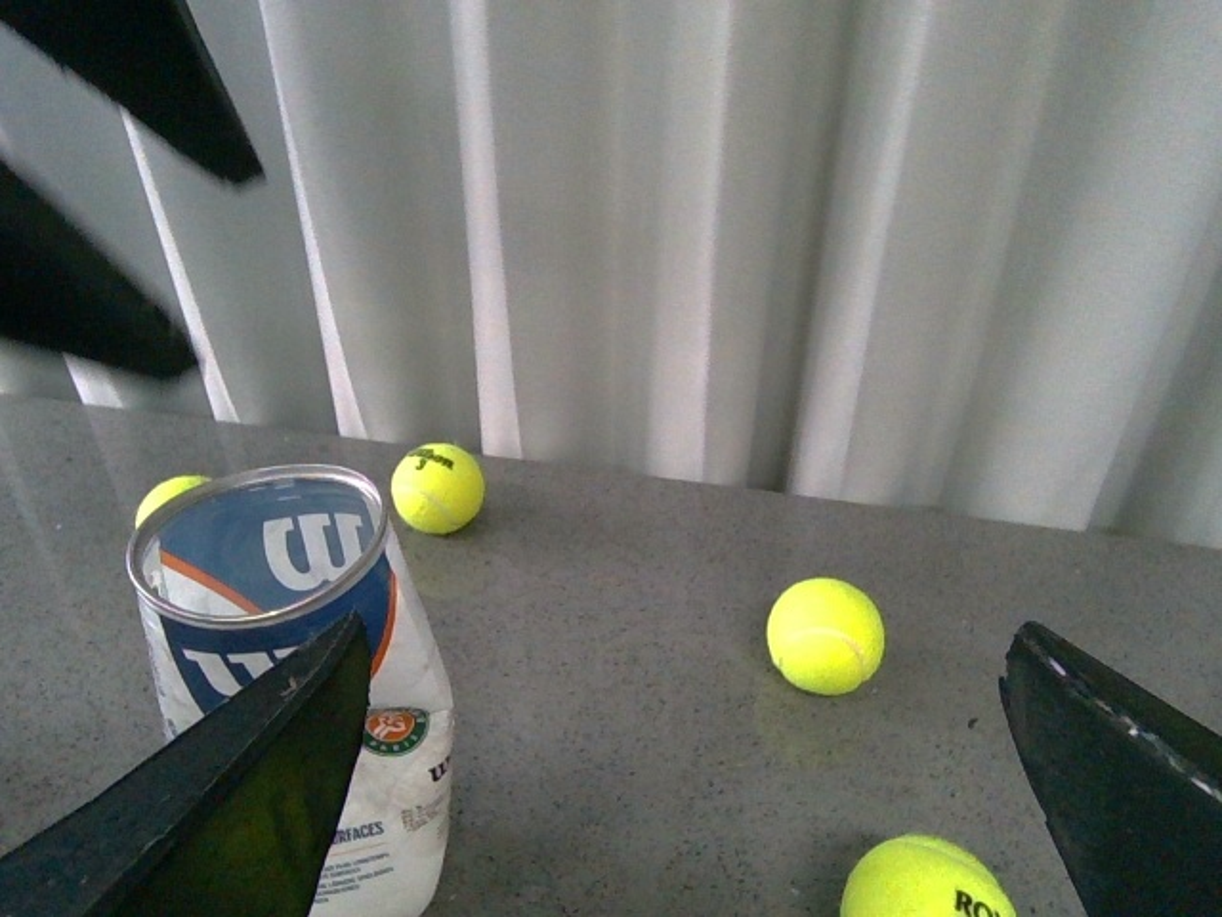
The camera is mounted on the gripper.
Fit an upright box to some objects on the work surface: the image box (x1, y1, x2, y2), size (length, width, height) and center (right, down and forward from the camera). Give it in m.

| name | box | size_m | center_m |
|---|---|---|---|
| yellow tennis ball | [768, 579, 884, 695] | [0.062, 0.041, 0.063] | [0.124, 0.114, 0.445] |

